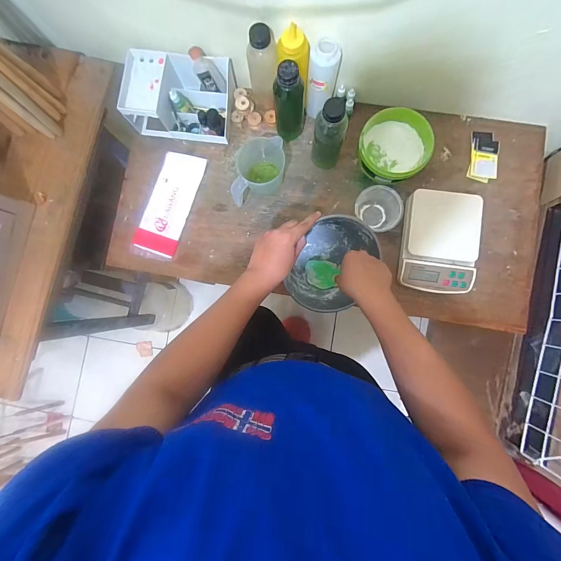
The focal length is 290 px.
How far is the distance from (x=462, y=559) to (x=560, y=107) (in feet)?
2.87

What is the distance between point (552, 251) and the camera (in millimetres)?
708

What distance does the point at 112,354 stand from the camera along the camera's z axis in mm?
1528

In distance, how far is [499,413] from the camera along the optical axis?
748 mm

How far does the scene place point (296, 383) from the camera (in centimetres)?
40.3

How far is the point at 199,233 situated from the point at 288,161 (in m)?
0.28

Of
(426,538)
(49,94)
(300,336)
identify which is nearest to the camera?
(426,538)

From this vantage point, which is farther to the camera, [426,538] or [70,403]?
[70,403]

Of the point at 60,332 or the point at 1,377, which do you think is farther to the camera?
the point at 60,332

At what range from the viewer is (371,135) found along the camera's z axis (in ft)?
2.32

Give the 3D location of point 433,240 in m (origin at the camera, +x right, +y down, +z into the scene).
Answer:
(0.335, -0.087, 0.642)

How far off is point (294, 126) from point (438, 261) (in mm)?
449

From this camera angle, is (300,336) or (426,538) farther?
(300,336)

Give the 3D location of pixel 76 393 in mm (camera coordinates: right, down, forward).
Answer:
(-1004, 556, 1443)

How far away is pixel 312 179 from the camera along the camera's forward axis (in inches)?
28.24

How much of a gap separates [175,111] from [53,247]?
16.34 inches

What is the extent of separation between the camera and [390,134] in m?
0.69

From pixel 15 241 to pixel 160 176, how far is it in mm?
329

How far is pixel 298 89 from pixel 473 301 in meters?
0.59

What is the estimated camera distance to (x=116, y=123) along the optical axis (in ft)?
2.43

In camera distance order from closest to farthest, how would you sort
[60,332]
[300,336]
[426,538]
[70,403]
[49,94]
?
[426,538]
[49,94]
[60,332]
[300,336]
[70,403]

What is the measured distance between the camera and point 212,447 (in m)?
0.24

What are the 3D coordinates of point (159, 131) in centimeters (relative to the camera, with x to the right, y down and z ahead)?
(-31.3, -38.7, 76.0)
